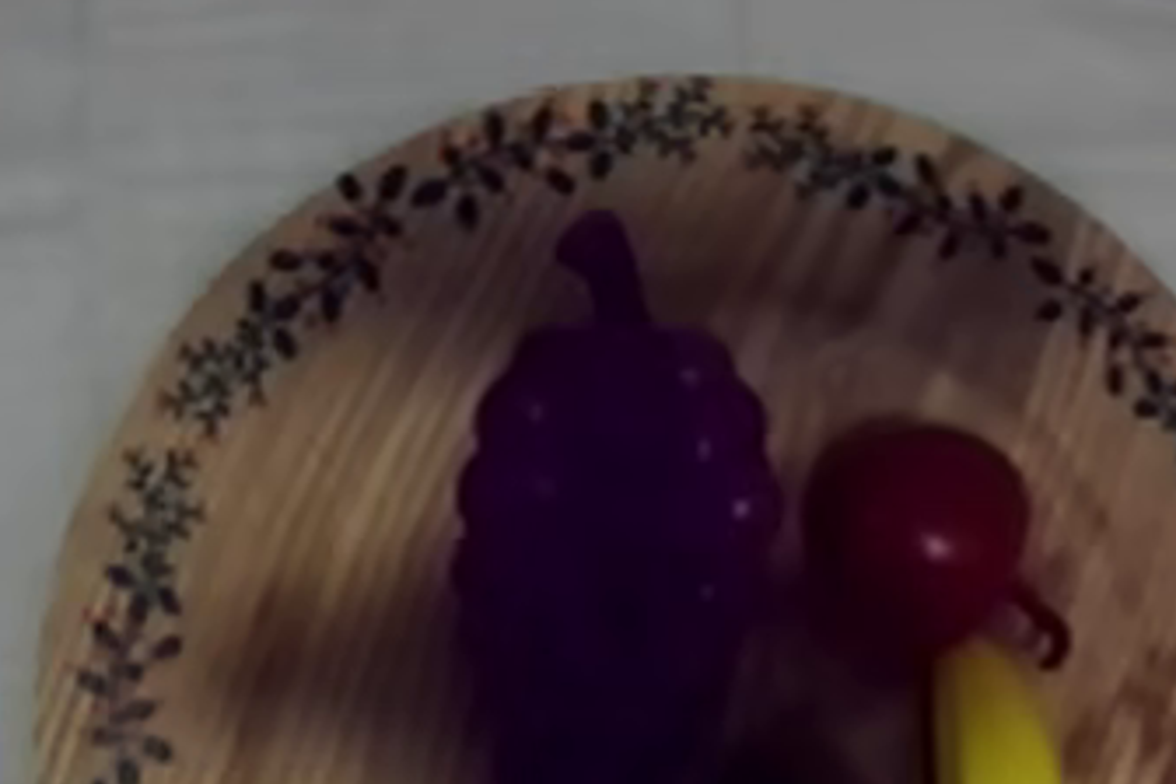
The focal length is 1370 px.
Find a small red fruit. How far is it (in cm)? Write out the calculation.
Pixel: (918, 495)
Edges: (933, 657), (945, 430)
Size in the image = √((945 - 933)² + (657 - 430)²) = 227 px
Actual size ≈ 4.8 cm
Depth = focal length · actual size / size in the image = 1370 · 4.8 / 227 = 29.0 cm
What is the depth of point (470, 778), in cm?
29.7
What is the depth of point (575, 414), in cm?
26.3
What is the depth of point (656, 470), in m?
0.261
